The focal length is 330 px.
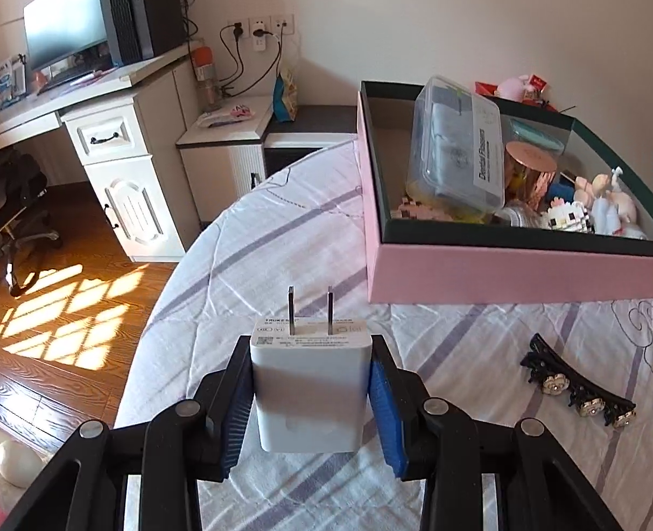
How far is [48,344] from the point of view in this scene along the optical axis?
89.0cm

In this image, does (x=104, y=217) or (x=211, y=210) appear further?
(x=104, y=217)

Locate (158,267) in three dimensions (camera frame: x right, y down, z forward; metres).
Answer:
(-0.646, 0.009, 1.164)

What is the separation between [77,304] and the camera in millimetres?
1027

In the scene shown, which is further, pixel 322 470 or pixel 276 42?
pixel 276 42

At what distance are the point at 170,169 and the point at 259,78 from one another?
516 millimetres

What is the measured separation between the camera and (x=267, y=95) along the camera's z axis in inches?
45.67

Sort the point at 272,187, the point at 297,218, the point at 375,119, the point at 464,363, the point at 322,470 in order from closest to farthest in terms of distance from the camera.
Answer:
the point at 322,470 < the point at 464,363 < the point at 297,218 < the point at 272,187 < the point at 375,119

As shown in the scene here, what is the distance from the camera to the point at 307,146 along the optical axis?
3.249ft

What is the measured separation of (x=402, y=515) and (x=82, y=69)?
4.985ft

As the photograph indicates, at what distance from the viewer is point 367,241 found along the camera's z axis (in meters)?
0.204

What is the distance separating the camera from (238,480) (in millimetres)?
116

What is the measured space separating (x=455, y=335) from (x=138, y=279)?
4.045 feet

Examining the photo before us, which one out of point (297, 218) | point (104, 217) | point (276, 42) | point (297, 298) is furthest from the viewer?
point (104, 217)

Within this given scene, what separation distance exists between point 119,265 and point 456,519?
1.422 m

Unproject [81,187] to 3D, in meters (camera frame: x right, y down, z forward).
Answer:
(-1.467, -0.466, 1.558)

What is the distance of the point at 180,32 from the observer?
2.914ft

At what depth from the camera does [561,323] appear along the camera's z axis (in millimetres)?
171

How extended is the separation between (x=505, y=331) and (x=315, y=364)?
12.7 cm

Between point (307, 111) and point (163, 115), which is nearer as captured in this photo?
point (163, 115)

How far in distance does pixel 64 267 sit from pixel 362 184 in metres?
1.507

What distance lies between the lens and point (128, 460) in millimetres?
59

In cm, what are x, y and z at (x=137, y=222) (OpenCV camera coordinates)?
(-65.8, -15.0, 101.8)
